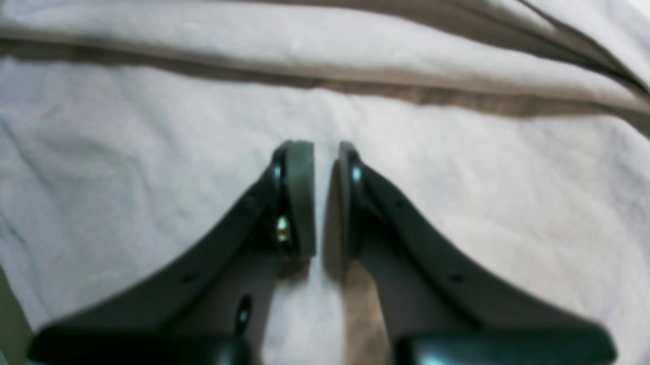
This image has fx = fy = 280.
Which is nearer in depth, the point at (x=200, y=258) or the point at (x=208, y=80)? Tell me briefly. Closer: the point at (x=200, y=258)
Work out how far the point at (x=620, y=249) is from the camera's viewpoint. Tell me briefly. 12.4 centimetres.
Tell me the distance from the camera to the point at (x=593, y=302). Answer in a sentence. The camera is 12.1 centimetres from the point at (x=593, y=302).
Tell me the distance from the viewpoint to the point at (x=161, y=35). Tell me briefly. Somewhere near 13.6 centimetres.
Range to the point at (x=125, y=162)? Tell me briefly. Approximately 13.3 centimetres.
